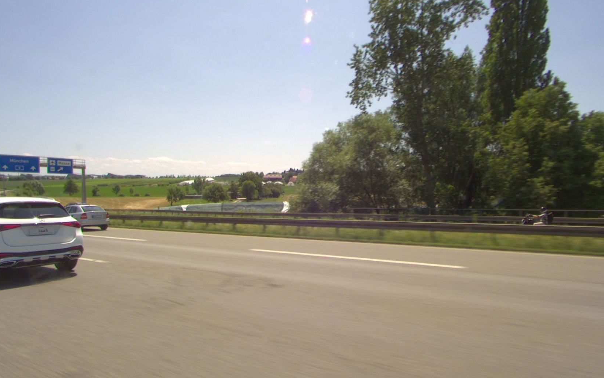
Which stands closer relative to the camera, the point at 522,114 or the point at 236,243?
the point at 236,243

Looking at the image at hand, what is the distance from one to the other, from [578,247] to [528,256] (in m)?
1.78

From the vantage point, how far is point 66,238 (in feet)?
20.6

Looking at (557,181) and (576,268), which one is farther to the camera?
(557,181)

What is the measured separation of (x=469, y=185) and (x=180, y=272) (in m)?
47.6

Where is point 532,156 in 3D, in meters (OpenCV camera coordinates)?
(19.19, -2.60, 30.16)

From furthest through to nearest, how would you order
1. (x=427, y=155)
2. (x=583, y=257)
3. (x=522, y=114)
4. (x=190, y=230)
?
1. (x=427, y=155)
2. (x=522, y=114)
3. (x=190, y=230)
4. (x=583, y=257)

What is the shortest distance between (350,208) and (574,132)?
62.6ft

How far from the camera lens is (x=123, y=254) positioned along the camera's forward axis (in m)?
10.8

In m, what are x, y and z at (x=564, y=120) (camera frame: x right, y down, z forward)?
(20.53, -5.15, 28.38)

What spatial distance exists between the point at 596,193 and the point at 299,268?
28520mm

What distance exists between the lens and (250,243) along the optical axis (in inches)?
545

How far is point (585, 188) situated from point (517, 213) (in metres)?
5.09

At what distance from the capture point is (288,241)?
14.5m

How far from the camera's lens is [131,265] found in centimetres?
876

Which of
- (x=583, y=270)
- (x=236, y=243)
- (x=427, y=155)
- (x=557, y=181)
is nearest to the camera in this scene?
(x=583, y=270)

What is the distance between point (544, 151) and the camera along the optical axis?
96.9 ft

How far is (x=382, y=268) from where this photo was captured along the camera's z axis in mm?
8384

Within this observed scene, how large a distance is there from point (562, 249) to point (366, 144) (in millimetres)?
27169

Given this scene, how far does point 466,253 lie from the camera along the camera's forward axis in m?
10.9

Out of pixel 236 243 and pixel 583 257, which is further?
pixel 236 243

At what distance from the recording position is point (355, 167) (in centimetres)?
3610

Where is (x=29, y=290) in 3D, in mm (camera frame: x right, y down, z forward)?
(-4826, 1724, 6295)
